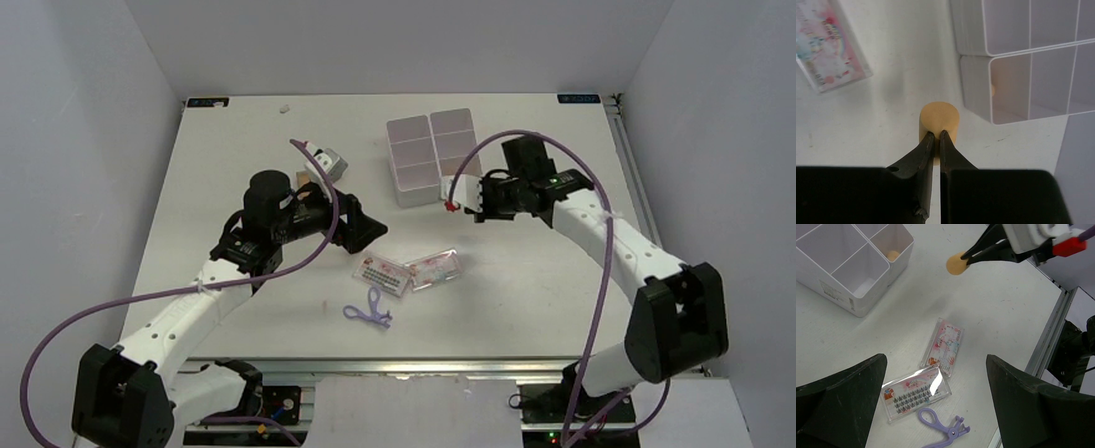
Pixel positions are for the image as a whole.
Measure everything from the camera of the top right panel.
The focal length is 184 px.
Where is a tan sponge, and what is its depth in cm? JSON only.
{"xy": [938, 119], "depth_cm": 14.6}
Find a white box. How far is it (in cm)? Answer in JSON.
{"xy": [976, 84], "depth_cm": 25.6}
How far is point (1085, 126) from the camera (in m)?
0.441
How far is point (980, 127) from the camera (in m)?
0.340
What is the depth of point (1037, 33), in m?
0.251
